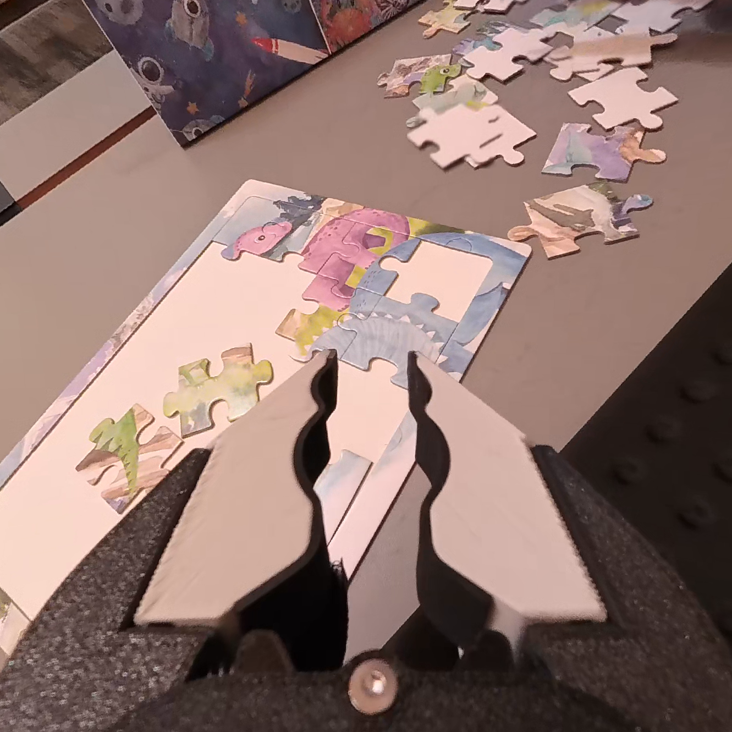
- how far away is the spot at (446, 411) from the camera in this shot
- 10.4 centimeters.
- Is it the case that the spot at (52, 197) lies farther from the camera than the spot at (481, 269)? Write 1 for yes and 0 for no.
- 1
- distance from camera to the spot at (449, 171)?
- 29.7 centimeters.
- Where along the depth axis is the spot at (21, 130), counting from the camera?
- 49.2 centimeters.
